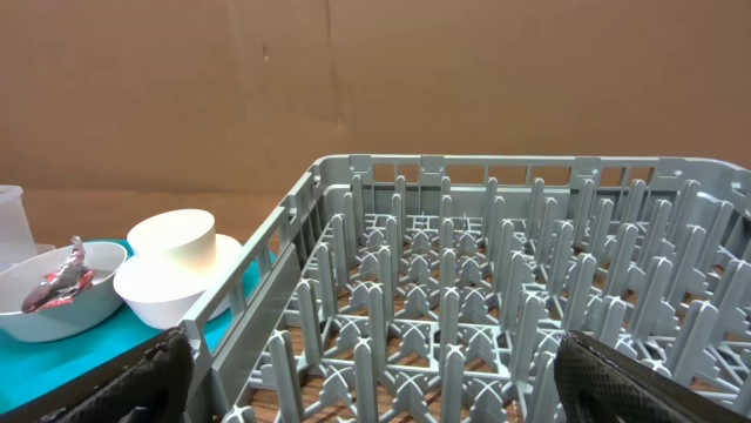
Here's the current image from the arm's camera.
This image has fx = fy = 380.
Q1. In the wrist image, what vertical offset does the teal tray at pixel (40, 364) have from the end effector's pointing axis in cm? A rough figure will do.
A1. down by 19 centimetres

Q2. How long is a straight line from the fingertips to the bowl at pixel (63, 321) in cm? A rough figure will do.
A2. 38 centimetres

Q3. By how much should the gripper move forward to bring its tips level with the teal tray in cm? A rough figure will do.
A3. 17 centimetres

Q4. Say the depth of the grey rack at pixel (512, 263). (in cm) A rough figure will do.
A4. 32 centimetres

